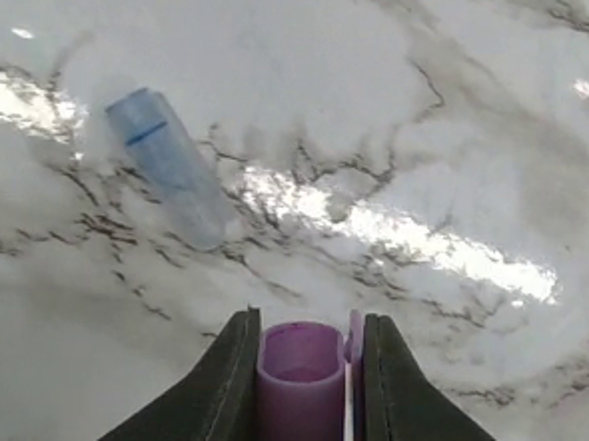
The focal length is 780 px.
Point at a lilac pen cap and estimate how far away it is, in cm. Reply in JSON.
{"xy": [302, 418], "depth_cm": 11.5}
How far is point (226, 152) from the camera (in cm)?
21.0
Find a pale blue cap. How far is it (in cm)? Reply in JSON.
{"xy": [164, 162], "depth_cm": 19.5}
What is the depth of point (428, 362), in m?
0.24
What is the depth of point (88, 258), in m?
0.20
